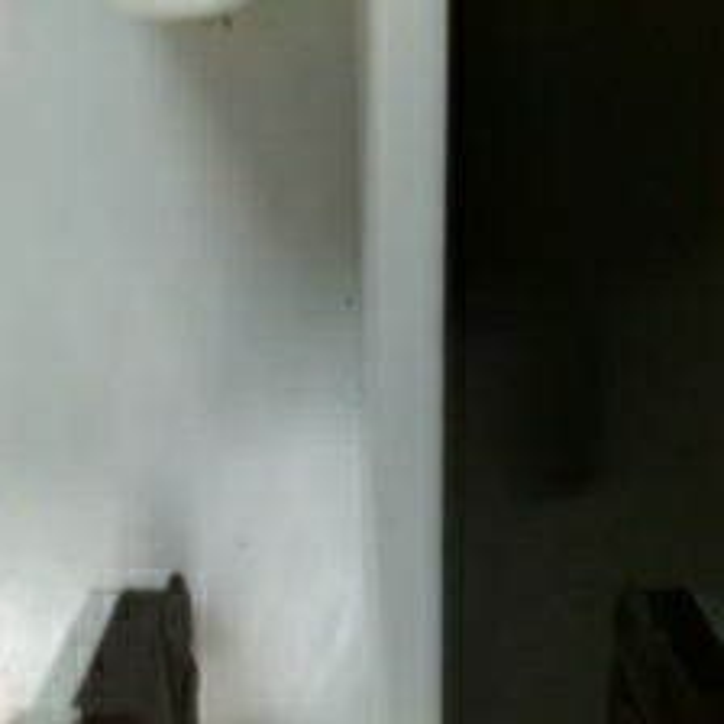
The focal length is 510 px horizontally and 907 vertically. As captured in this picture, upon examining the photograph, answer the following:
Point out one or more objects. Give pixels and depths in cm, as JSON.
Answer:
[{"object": "white panel", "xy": [227, 357], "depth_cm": 8.2}]

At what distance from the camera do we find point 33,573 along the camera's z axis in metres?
0.08

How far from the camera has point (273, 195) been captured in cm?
7.7

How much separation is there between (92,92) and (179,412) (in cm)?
2.9

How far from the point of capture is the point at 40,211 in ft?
0.24

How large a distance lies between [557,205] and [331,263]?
35mm

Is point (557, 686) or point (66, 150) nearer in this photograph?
point (66, 150)

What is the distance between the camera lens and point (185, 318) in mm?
80

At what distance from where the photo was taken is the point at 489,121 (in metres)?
0.07

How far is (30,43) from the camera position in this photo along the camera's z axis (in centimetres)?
6.9

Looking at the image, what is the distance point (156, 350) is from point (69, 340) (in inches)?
0.49

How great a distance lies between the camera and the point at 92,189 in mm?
74

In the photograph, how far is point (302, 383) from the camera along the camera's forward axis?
0.09 meters

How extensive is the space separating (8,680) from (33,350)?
0.03 meters

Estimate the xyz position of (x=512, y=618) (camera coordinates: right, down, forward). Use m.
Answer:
(0.025, 0.026, 0.090)

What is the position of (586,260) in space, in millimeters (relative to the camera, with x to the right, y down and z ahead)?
(34, -8, 79)
